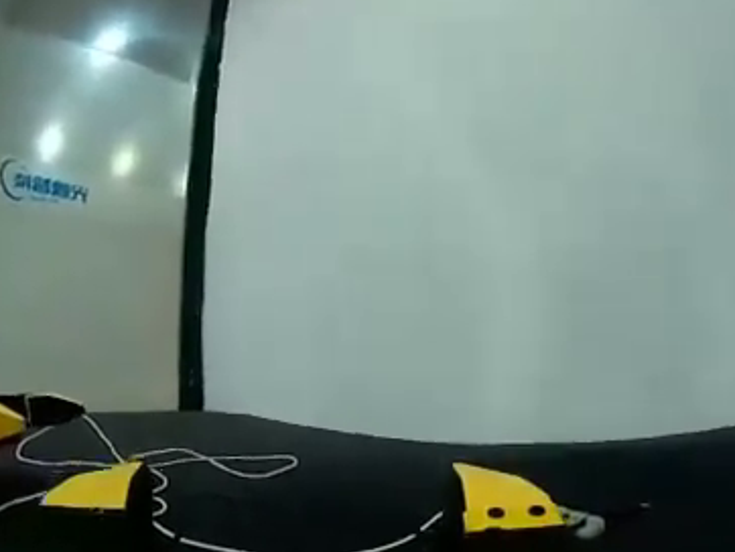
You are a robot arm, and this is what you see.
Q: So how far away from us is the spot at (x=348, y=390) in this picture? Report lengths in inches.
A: About 29.5 inches from the camera.
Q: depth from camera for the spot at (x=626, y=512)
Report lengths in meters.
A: It's roughly 0.246 meters from the lens.
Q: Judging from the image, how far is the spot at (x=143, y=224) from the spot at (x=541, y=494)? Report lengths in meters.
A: Straight line: 1.122 meters.
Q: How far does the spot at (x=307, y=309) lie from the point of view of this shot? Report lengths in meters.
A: Approximately 0.839 meters.
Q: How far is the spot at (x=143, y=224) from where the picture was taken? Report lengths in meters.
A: 1.004 meters from the camera.
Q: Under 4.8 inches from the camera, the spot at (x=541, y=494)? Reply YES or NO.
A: YES
